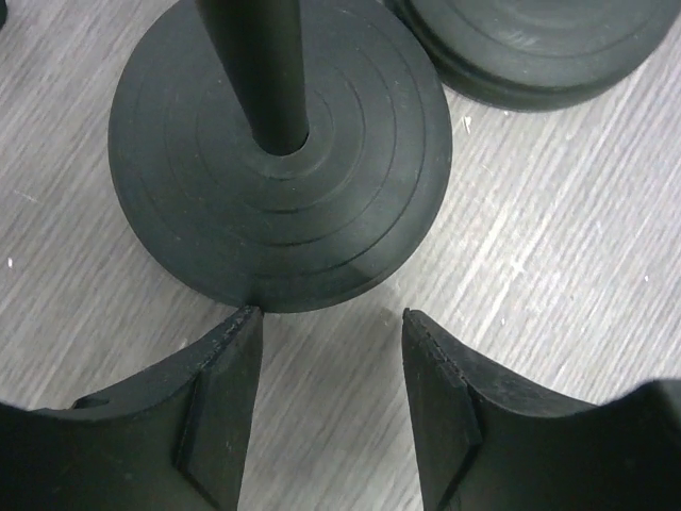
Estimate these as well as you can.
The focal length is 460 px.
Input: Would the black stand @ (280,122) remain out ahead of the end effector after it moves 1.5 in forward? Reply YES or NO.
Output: NO
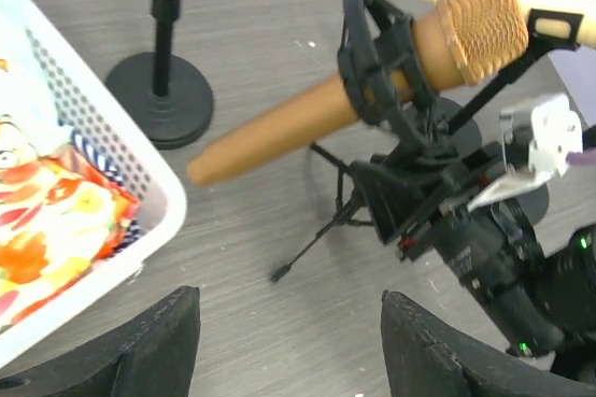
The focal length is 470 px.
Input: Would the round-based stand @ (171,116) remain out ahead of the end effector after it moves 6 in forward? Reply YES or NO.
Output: YES
